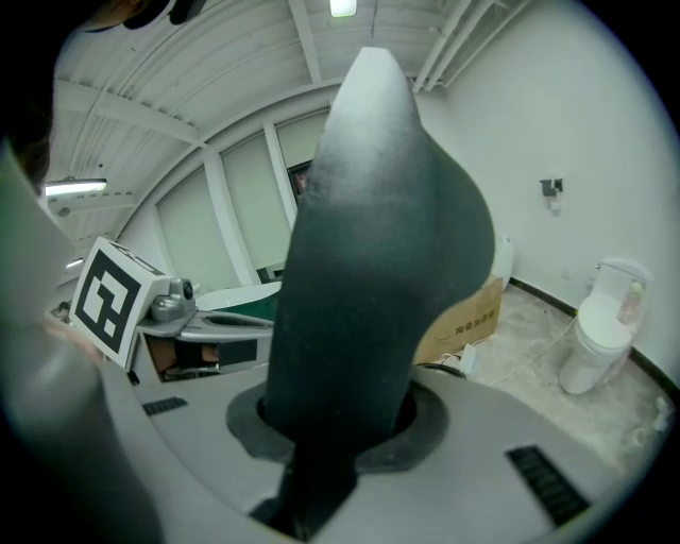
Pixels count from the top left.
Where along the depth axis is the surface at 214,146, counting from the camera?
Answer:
About 150.8 centimeters.
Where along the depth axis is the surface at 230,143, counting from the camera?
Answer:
About 157.5 centimeters.
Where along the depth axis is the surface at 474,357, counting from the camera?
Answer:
About 79.9 centimeters.
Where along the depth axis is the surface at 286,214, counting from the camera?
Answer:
About 190.0 centimeters.
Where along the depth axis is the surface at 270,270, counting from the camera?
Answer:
About 242.6 centimeters.
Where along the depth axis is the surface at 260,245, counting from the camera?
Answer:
About 204.5 centimeters.
